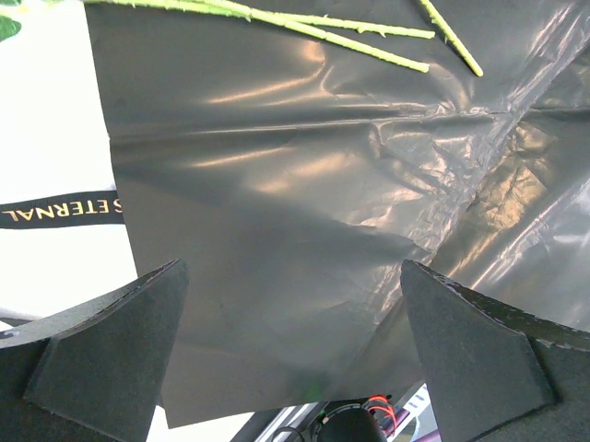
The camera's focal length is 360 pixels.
**Estimate depth: the sheet seen at (304,184).
A. 19 inches
B. 11 inches**
B.

**What's the depth to point (570,101)?
A. 13 inches
B. 5 inches
C. 8 inches
D. 3 inches**
A.

**What's the depth of point (19,164) in this frame?
A. 9 inches
B. 19 inches**
A.

**If I drew a straight line from point (196,332) to the sheet seen at (304,184), how long would it be?
A. 18 inches
B. 6 inches
C. 10 inches**
B.

**How far back from the lens is point (196,332)?
A. 12 inches
B. 7 inches**
A.

**How distant is point (494,74) from point (59,275)?
A. 29 inches
B. 14 inches
C. 57 inches**
B.

**Tell me the distance from the camera to point (454,54).
A. 6 inches
B. 11 inches**
B.

**point (494,74) vs point (403,397), which is further away
A. point (494,74)
B. point (403,397)**
B.

